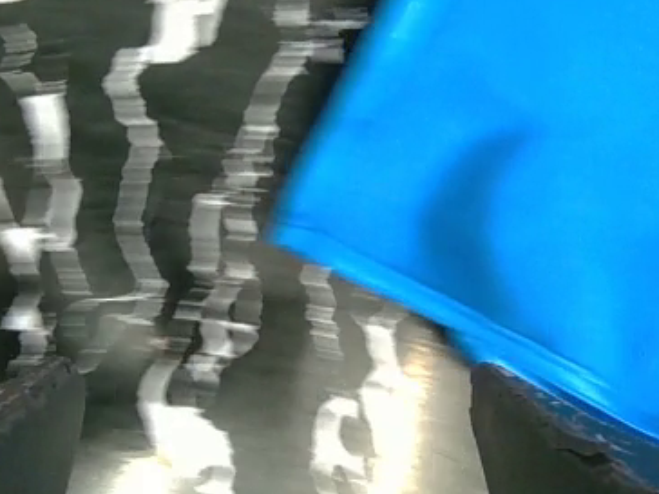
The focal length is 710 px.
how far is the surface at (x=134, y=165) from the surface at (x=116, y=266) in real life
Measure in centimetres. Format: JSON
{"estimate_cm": 2.8}
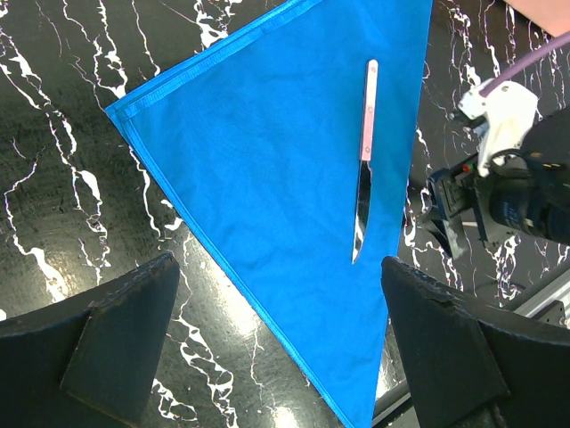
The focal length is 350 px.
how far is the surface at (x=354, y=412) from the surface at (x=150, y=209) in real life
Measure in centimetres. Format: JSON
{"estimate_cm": 33.0}
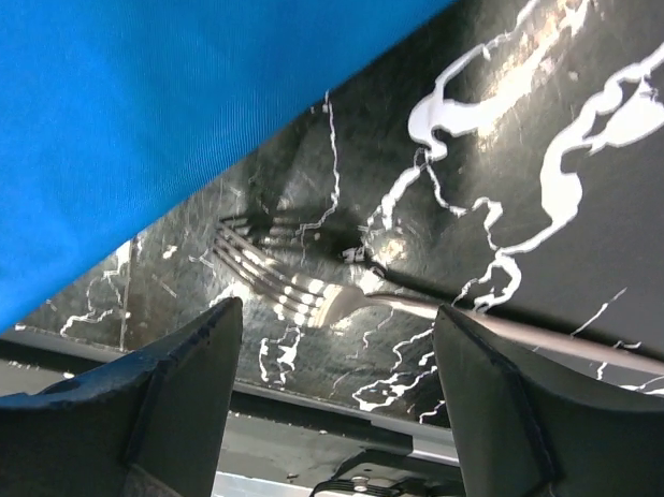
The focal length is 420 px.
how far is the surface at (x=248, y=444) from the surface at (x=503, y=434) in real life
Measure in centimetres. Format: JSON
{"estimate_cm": 25.7}
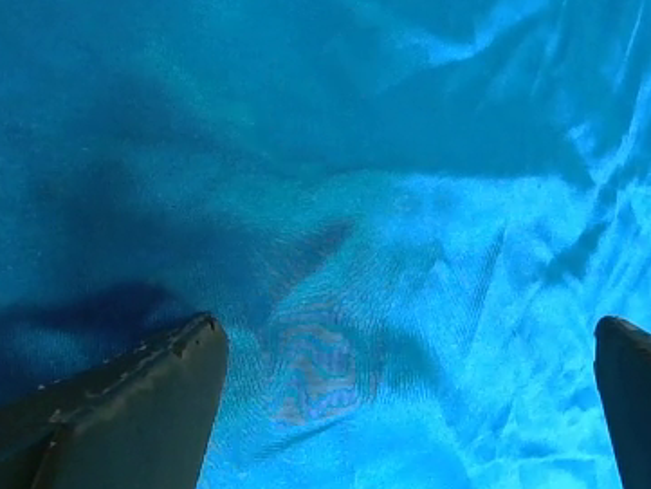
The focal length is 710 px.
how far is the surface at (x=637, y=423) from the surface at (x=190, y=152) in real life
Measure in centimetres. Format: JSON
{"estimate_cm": 10.0}
